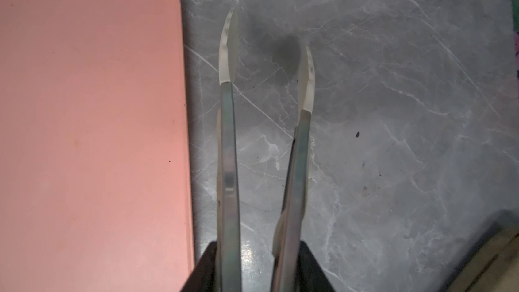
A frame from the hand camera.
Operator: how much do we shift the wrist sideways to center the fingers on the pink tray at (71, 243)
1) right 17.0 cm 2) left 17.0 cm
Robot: 2)
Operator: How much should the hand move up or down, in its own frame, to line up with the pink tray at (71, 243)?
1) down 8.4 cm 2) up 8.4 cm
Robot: 1)
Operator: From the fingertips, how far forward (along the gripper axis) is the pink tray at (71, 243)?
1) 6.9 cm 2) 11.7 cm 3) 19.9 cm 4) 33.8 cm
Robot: 1)
